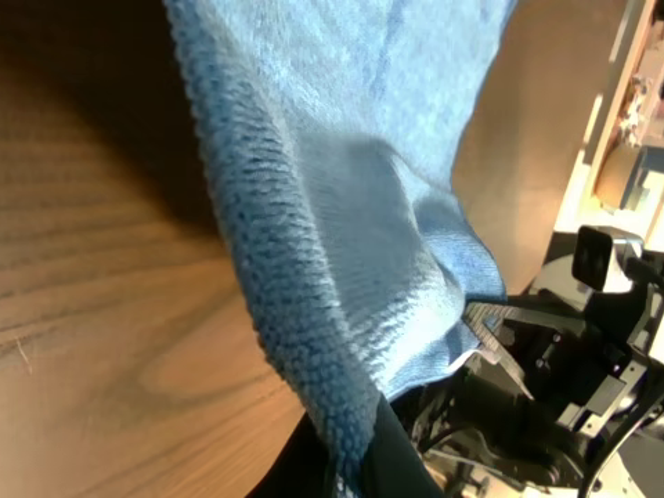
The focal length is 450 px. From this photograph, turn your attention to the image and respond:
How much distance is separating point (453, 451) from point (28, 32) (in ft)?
1.497

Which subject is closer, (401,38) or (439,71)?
(401,38)

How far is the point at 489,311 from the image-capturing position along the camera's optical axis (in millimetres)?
299

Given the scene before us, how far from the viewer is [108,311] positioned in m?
0.152

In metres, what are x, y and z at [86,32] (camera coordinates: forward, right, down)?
(0.119, -0.065, -0.057)

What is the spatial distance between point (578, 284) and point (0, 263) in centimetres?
35.9

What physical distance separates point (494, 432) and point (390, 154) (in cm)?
32.8

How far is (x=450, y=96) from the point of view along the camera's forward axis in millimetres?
288

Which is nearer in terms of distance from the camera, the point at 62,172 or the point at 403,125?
the point at 62,172

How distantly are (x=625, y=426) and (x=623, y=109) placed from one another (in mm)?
1045

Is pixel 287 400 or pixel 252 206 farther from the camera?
pixel 287 400

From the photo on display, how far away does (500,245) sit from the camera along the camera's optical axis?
0.579 meters

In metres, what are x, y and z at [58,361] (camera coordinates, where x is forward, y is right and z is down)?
(0.144, -0.087, 0.036)

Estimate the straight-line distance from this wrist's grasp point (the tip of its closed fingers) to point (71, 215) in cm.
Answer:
9.6

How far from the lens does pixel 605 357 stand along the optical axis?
0.928ft

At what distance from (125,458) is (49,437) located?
0.039m

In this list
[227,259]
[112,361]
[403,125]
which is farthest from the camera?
[403,125]

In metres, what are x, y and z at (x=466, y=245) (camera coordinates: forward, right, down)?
(0.297, 0.090, -0.002)

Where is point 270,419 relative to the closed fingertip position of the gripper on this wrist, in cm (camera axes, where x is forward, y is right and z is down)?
(16.8, -3.8, 6.6)

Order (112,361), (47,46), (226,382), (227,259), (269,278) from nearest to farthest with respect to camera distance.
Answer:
(269,278) → (47,46) → (112,361) → (227,259) → (226,382)

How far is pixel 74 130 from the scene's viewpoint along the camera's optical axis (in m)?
0.125

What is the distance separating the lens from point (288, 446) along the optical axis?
6.8 centimetres

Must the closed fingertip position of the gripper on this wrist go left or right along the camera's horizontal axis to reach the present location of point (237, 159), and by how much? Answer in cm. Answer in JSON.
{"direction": "left", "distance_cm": 2.0}

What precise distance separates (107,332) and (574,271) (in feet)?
1.008

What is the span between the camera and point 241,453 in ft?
0.821

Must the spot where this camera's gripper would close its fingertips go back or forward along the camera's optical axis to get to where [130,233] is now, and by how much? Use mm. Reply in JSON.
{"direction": "forward", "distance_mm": 54}

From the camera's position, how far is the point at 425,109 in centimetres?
27.0
